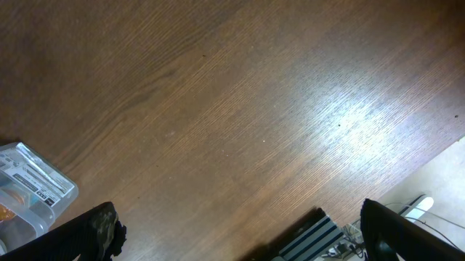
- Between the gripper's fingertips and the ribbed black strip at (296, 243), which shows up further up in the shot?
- the gripper's fingertips
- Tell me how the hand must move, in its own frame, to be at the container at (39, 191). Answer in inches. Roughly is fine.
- left by 9 inches, down by 5 inches, forward by 6 inches
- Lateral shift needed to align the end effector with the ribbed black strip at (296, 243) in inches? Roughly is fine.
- right by 4 inches
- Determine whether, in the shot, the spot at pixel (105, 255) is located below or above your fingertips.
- below
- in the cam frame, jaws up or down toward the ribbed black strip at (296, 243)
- down
